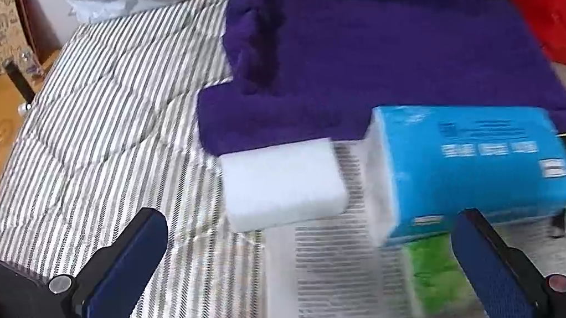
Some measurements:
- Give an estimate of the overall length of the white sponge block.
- ~3.2 in
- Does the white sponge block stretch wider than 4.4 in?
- No
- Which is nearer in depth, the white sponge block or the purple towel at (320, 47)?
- The white sponge block
